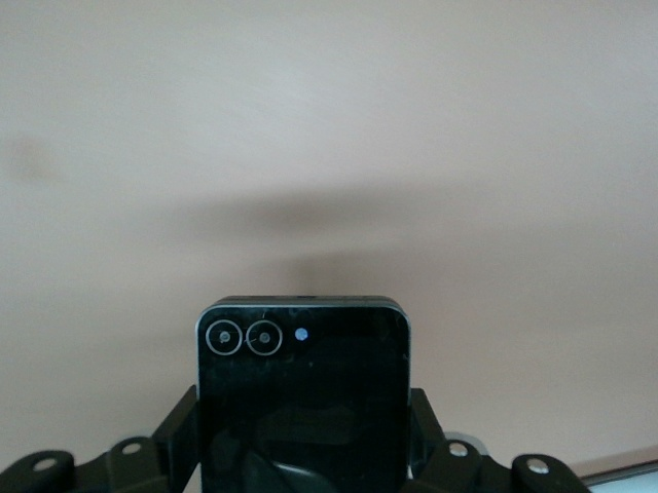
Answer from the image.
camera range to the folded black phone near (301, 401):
133 mm
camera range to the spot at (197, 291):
300 mm
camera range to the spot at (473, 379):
343 mm
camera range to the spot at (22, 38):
248 mm
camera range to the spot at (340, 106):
277 mm
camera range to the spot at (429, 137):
288 mm
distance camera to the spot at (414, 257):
310 mm
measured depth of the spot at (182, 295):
299 mm
